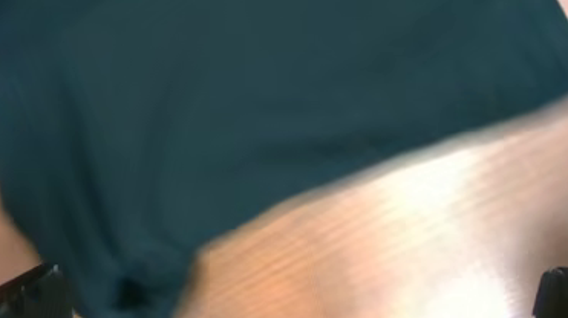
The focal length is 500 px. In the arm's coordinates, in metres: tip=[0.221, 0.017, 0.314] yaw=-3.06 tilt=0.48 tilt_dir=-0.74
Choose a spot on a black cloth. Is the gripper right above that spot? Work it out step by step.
Black cloth: pixel (254, 11)
Where the gripper would land: (441, 123)
Error right in the image ≈ -0.172 m
Error up in the image ≈ 0.096 m
Image right, in the arm's axes = (cos(yaw), sin(yaw)) = (cos(-3.06), sin(-3.06)) = (-0.997, -0.082)
Image up, in the arm's axes = (-sin(yaw), cos(yaw)) = (0.082, -0.997)
Move = error right · image right + error up · image up = -0.172 · (-0.997, -0.082) + 0.096 · (0.082, -0.997) = (0.179, -0.082) m
Goal = tip + move = (0.221, 0.017) + (0.179, -0.082) = (0.400, -0.065) m
Length of the move = √(0.179² + (-0.082)²) = 0.197 m
Lined up (within 0.02 m)? 0.197 ≥ 0.02, so no
